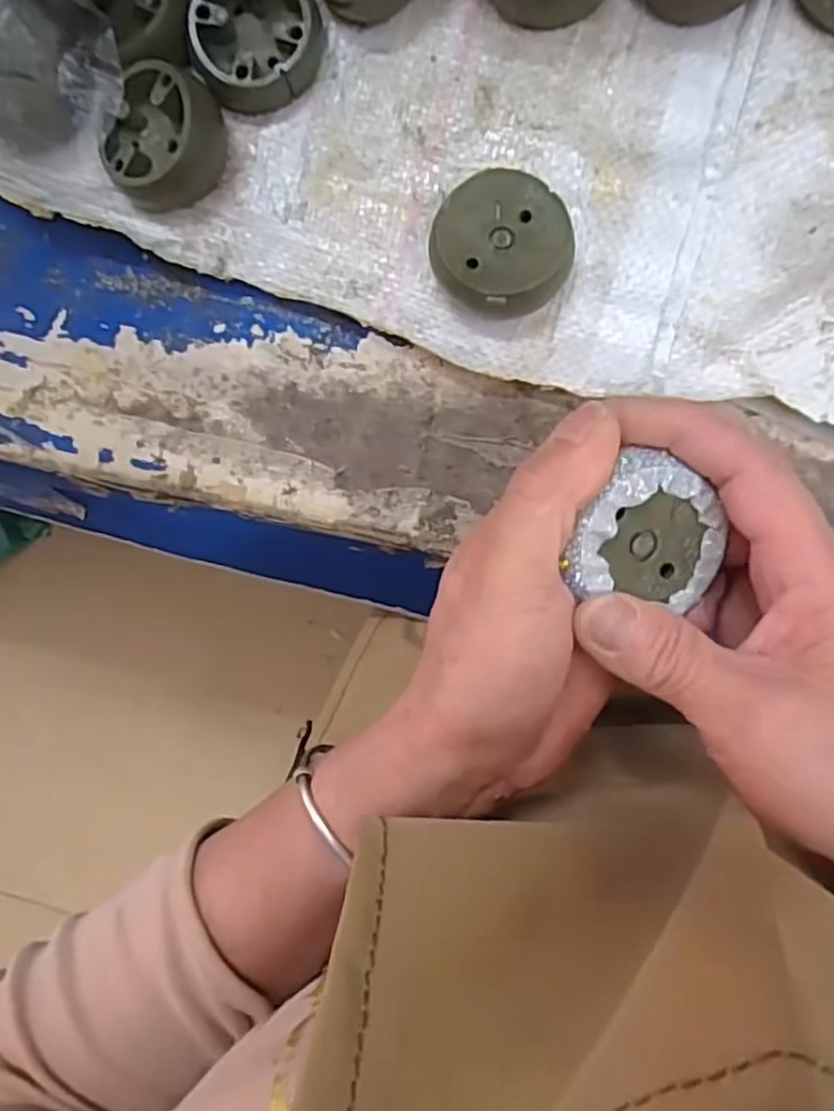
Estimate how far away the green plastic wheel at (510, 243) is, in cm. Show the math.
Opposite edges: (501, 168), (501, 317)
Actual span ≈ 5.7 cm
Apparent span = 317 − 168 = 149 px
Focal length ≈ 710 px
Distance = focal length × actual span / apparent span = 710 × 5.7 / 149 = 27.2 cm
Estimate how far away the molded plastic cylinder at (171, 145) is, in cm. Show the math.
Opposite edges: (162, 60), (162, 212)
Actual span ≈ 6.2 cm
Apparent span = 212 − 60 = 152 px
Distance = focal length × actual span / apparent span = 710 × 6.2 / 152 = 29.0 cm
